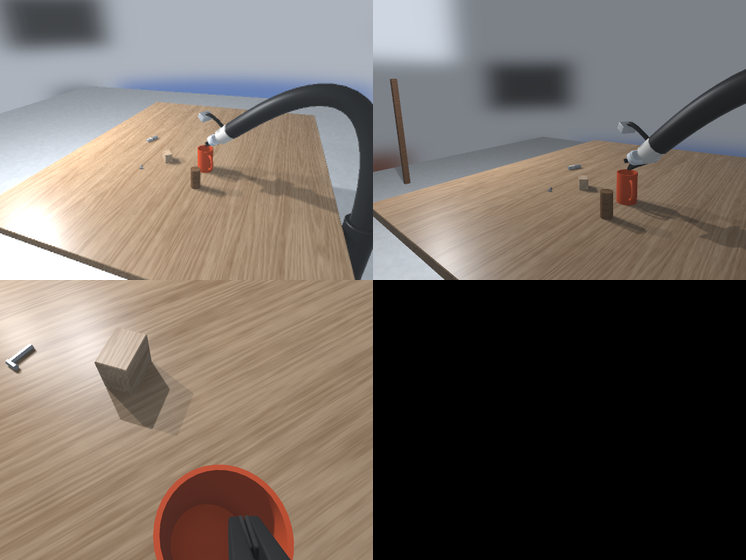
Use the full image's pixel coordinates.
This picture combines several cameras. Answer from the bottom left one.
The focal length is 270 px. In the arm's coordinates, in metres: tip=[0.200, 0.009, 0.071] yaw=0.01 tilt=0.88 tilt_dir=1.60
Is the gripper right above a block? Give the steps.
Block: pixel (124, 360)
Where the gripper would land if lowered straight down: (218, 538)
Gap right in the image ≈ -0.080 m
Gap up in the image ≈ 0.153 m
Image right, in the arm's axes = (cos(yaw), sin(yaw)) = (cos(0.01), sin(0.01)) = (1.000, 0.010)
Image up, in the arm's axes = (-sin(yaw), cos(yaw)) = (-0.010, 1.000)
Move = gap right * image right + gap up * image up = -0.080 * (1.000, 0.010) + 0.153 * (-0.010, 1.000) = (-0.082, 0.152) m
New position = tip + move = (0.200, 0.009) + (-0.082, 0.152) = (0.118, 0.161) m
Distance to move = sqrt((-0.082)^2 + 0.152^2) = 0.173 m
Lined up (within 0.02 m)? 0.173 >= 0.02, so no
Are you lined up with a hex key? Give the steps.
Hex key: pixel (19, 356)
Where the gripper would land if lowered straight down: (218, 538)
Gap right in the image ≈ -0.210 m
Gap up in the image ≈ 0.193 m
Image right, in the arm's axes = (cos(yaw), sin(yaw)) = (cos(0.01), sin(0.01)) = (1.000, 0.010)
Image up, in the arm's axes = (-sin(yaw), cos(yaw)) = (-0.010, 1.000)
Move = gap right * image right + gap up * image up = -0.210 * (1.000, 0.010) + 0.193 * (-0.010, 1.000) = (-0.212, 0.191) m
New position = tip + move = (0.200, 0.009) + (-0.212, 0.191) = (-0.012, 0.200) m
Distance to move = sqrt((-0.212)^2 + 0.191^2) = 0.285 m
Lined up (within 0.02 m)? 0.285 >= 0.02, so no
